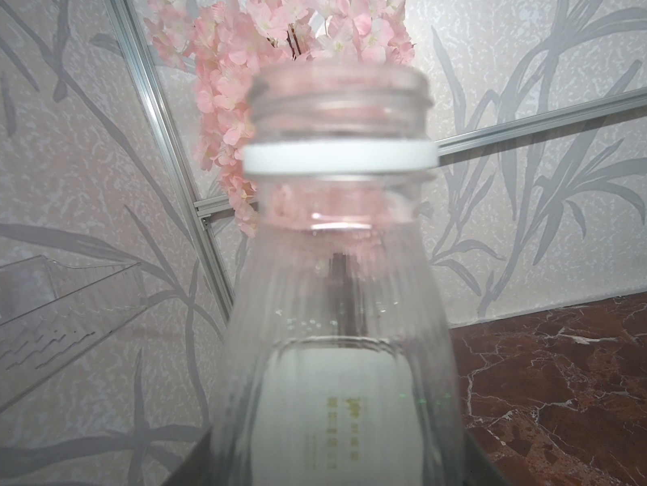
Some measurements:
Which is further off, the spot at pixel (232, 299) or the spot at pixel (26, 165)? The spot at pixel (232, 299) is the more distant one.
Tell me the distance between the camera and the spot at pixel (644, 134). It's 0.521 meters away.
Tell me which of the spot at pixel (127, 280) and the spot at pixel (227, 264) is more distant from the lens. the spot at pixel (227, 264)
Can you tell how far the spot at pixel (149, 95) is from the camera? Depth: 0.550 meters.
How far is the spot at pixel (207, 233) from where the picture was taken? Roughly 0.631 meters.
